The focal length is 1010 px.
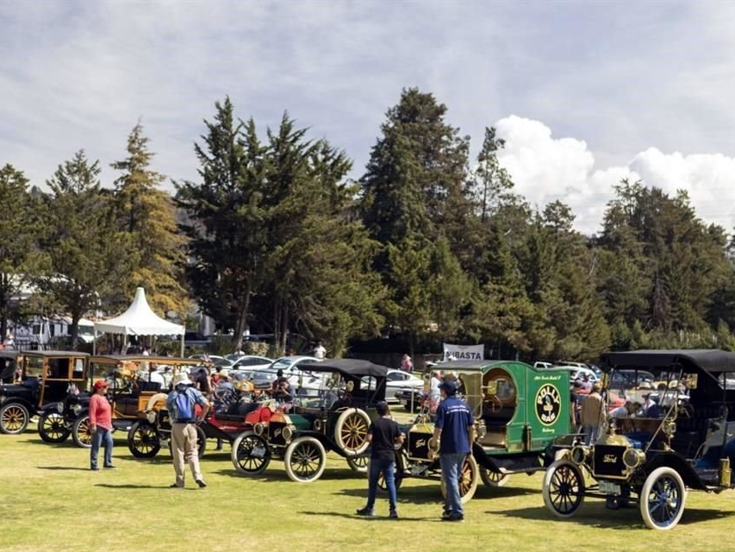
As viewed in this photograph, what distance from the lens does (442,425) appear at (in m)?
12.7

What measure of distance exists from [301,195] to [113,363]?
32.5 metres

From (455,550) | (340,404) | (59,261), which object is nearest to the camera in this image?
(455,550)

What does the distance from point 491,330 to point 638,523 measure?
48140 millimetres

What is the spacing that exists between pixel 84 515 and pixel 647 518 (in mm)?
7191

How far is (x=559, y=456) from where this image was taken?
14.0 meters

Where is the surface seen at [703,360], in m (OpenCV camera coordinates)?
(4.47, 1.13, 13.40)

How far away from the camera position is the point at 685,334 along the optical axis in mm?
75467

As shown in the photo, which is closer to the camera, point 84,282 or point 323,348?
point 84,282

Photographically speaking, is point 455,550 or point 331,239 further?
point 331,239

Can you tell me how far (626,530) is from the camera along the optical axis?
41.1 feet

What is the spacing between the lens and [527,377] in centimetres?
1625

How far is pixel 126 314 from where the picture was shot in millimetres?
40189

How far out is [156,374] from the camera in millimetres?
22938

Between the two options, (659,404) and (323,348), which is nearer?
(659,404)

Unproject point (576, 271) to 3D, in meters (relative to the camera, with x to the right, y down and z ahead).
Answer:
(14.16, -0.32, 68.40)

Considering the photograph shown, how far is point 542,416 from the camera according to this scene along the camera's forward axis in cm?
1642

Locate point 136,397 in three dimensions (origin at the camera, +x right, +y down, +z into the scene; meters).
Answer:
(-4.97, 2.61, 21.62)

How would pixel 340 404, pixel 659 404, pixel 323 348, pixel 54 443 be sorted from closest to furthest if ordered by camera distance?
pixel 659 404, pixel 340 404, pixel 54 443, pixel 323 348

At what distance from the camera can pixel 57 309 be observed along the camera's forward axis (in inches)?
1950

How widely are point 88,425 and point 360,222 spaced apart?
4306 centimetres

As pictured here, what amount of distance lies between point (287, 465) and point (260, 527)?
4477 mm

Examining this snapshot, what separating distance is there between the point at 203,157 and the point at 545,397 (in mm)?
42775
